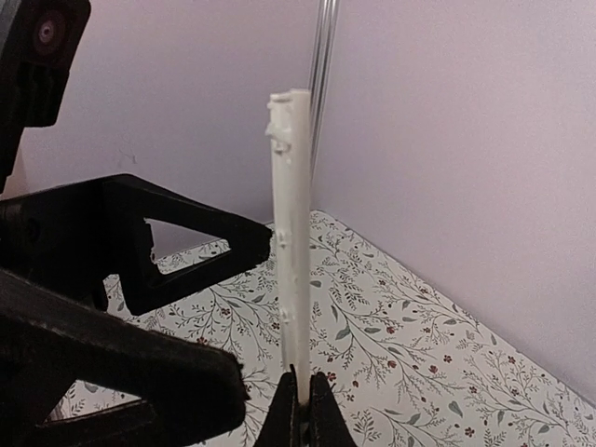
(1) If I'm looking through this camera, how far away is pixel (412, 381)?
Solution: Roughly 17.1 inches from the viewpoint.
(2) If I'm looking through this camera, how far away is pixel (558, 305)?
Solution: Roughly 16.8 inches from the viewpoint.
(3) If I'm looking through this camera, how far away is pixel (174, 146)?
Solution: Roughly 23.0 inches from the viewpoint.
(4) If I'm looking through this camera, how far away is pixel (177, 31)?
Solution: Roughly 18.5 inches from the viewpoint.
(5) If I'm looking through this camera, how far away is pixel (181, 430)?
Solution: Roughly 1.8 inches from the viewpoint.
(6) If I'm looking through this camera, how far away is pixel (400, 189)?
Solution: Roughly 25.7 inches from the viewpoint.
